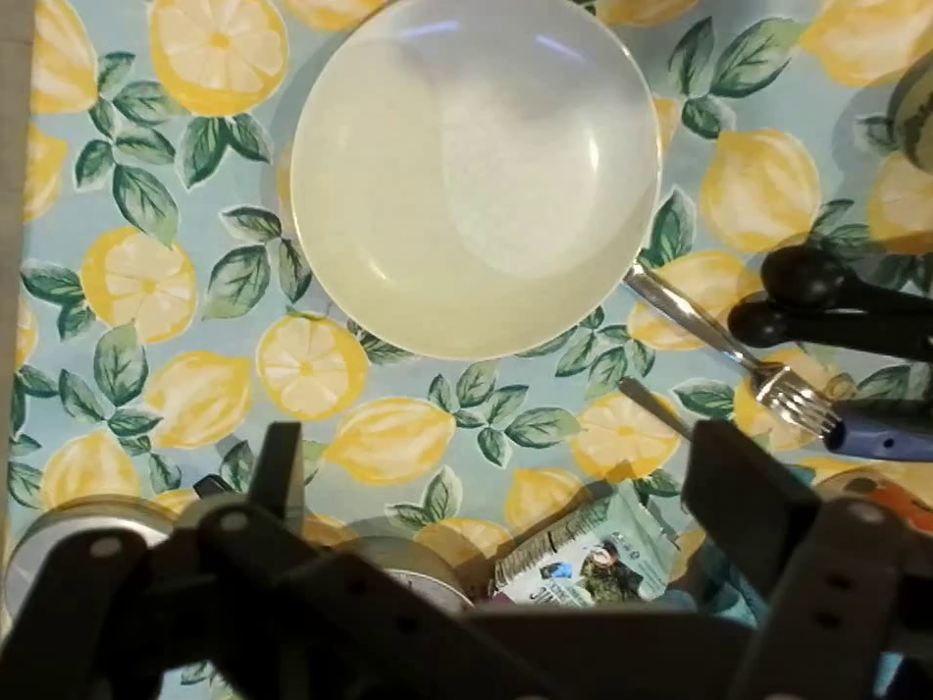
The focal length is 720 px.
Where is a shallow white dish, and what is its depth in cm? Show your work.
Position in the image: (475, 188)
Endpoints: (290, 180), (661, 180)
Size in the image = 661 - 290 = 371 px
Physical size ~ 21.7 cm
Distance = focal length * physical size / size in the image = 720 * 21.7 / 371 = 42.1 cm
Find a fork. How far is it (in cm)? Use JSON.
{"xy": [712, 335], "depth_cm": 47.7}
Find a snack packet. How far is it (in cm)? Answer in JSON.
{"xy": [595, 557], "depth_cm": 50.8}
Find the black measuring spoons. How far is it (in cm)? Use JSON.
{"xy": [860, 305], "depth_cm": 42.5}
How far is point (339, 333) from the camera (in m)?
0.484
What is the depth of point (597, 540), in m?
0.502
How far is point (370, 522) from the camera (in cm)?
54.0
